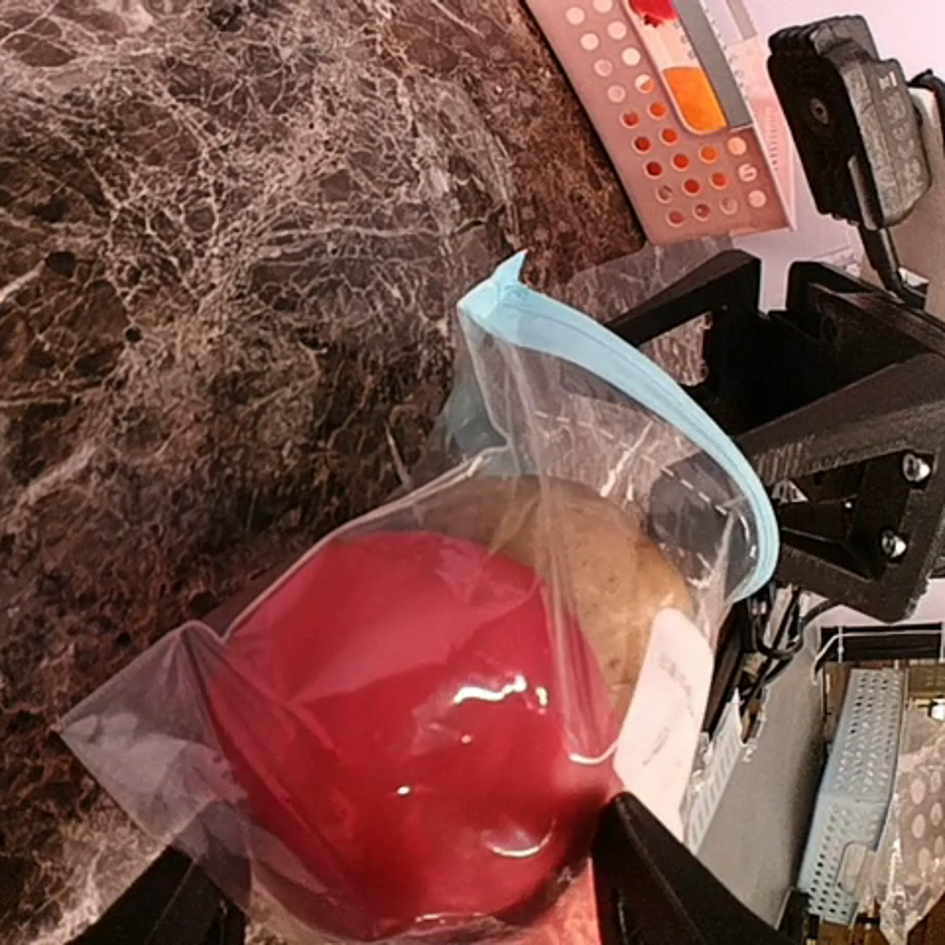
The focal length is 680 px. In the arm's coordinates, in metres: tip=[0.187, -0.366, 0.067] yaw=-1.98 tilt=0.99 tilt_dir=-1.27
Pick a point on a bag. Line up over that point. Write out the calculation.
Bag: at (390, 756)
Going straight down, the gripper lands at: (422, 832)
Error right in the image ≈ -0.019 m
Error up in the image ≈ 0.018 m
Image right, in the arm's axes = (cos(yaw), sin(yaw)) = (cos(-1.98), sin(-1.98)) = (-0.398, -0.917)
Image up, in the arm's axes = (-sin(yaw), cos(yaw)) = (0.917, -0.398)
Move = error right × image right + error up × image up = -0.019 × (-0.398, -0.917) + 0.018 × (0.917, -0.398) = (0.024, 0.010) m
Target = tip + move = (0.187, -0.366) + (0.024, 0.010) = (0.211, -0.356) m
Length of the move = √(0.024² + 0.010²) = 0.026 m
Lined up already (within 0.02 m)? 0.026 ≥ 0.02, so no
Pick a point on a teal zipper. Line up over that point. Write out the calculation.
Teal zipper: at (522, 315)
Going straight down, the gripper lands at: (422, 832)
Error right in the image ≈ 0.028 m
Error up in the image ≈ 0.087 m
Image right, in the arm's axes = (cos(yaw), sin(yaw)) = (cos(-1.98), sin(-1.98)) = (-0.398, -0.917)
Image up, in the arm's axes = (-sin(yaw), cos(yaw)) = (0.917, -0.398)
Move = error right × image right + error up × image up = 0.028 × (-0.398, -0.917) + 0.087 × (0.917, -0.398) = (0.069, -0.060) m
Target = tip + move = (0.187, -0.366) + (0.069, -0.060) = (0.256, -0.426) m
Length of the move = √(0.069² + (-0.060)²) = 0.091 m
Lined up already (within 0.02 m)? 0.091 ≥ 0.02, so no
